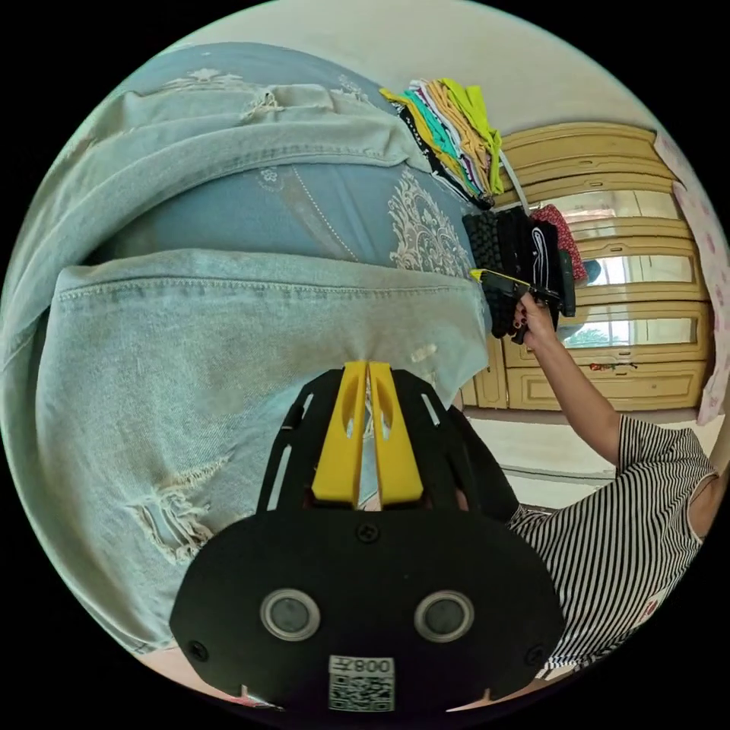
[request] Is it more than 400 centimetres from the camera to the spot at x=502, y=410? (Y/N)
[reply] N
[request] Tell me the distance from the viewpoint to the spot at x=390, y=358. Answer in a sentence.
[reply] I'd estimate 42.7 centimetres.
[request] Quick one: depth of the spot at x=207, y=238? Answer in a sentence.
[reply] It's 20.1 centimetres away.
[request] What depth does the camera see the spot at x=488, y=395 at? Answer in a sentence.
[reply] It's about 254.0 centimetres away.
